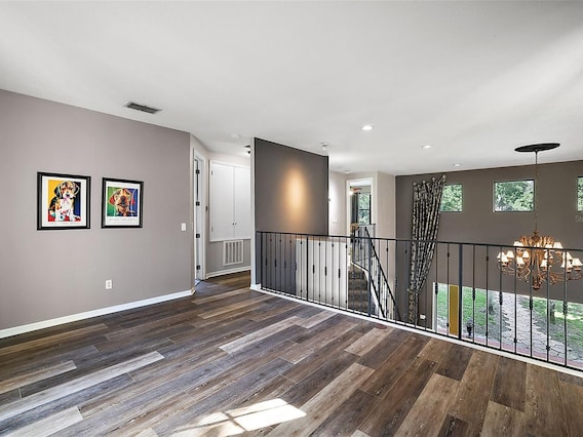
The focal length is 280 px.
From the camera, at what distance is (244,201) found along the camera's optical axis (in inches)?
255

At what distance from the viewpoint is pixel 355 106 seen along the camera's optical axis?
11.2ft

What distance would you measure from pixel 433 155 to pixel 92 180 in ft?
20.3

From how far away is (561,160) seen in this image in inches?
260

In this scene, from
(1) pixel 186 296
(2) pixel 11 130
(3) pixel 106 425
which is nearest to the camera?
(3) pixel 106 425

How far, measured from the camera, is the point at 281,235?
5.10 metres

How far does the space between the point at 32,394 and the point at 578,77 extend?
5.24m

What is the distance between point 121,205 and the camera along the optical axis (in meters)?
3.68

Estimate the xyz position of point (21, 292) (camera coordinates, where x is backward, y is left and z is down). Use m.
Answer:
(-2.93, 2.89, 0.79)

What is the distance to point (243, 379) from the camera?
2.21 metres

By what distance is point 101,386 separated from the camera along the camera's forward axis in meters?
2.08

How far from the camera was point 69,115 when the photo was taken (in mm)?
3250

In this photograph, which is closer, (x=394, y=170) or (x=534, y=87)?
(x=534, y=87)

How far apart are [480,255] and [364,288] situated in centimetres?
398

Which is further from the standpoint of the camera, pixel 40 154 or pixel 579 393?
pixel 40 154

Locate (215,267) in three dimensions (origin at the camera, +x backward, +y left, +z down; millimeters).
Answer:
(-5875, 1608, 1016)

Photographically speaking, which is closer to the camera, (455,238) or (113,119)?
(113,119)

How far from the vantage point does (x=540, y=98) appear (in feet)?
10.5

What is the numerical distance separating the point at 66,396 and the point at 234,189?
4.72 meters

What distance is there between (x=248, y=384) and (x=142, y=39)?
2.71 meters

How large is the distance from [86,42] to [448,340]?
412cm

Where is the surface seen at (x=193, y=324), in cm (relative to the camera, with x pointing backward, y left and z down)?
(-325, 114, 123)

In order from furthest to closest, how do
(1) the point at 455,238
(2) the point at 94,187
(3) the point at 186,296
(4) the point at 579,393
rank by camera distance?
(1) the point at 455,238 → (3) the point at 186,296 → (2) the point at 94,187 → (4) the point at 579,393
